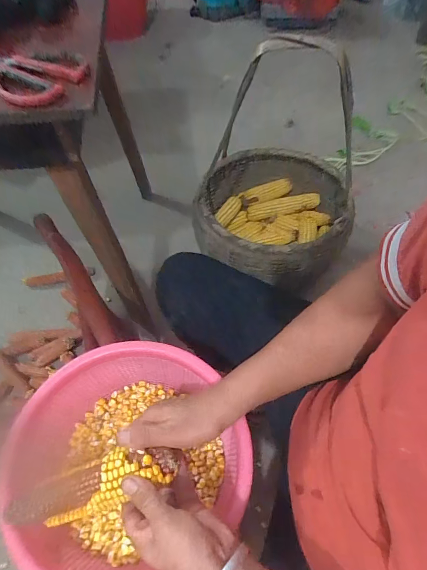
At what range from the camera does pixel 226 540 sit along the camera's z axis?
10.40 inches

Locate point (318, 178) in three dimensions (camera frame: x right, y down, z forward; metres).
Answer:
(0.307, -0.302, 1.000)

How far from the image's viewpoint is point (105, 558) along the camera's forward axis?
365 mm

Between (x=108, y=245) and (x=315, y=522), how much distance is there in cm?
56.0

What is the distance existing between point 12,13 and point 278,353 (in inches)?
23.09

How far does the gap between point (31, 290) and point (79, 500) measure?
0.860 meters

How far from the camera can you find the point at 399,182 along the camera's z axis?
4.500ft

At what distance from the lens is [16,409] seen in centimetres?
84.5

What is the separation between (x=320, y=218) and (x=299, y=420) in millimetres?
707

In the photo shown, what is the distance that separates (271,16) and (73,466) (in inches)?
94.82

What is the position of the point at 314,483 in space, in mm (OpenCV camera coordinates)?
(105, 207, 322)

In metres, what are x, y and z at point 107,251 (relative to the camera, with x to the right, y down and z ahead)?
(-0.205, -0.061, 0.667)

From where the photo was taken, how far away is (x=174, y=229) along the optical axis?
1247 mm

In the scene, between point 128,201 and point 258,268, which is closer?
point 258,268

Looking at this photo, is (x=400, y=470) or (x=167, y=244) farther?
(x=167, y=244)

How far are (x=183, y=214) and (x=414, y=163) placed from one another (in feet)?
3.262

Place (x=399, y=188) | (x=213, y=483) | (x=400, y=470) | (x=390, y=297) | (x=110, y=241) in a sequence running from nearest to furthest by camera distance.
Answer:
1. (x=400, y=470)
2. (x=390, y=297)
3. (x=213, y=483)
4. (x=110, y=241)
5. (x=399, y=188)

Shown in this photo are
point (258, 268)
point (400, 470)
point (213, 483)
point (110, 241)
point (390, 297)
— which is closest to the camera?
point (400, 470)

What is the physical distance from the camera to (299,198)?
102.8 cm

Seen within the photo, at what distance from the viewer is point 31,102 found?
39.2 cm

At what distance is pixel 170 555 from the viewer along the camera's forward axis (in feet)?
0.804

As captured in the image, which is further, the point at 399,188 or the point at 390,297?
the point at 399,188

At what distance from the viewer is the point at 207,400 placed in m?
0.330
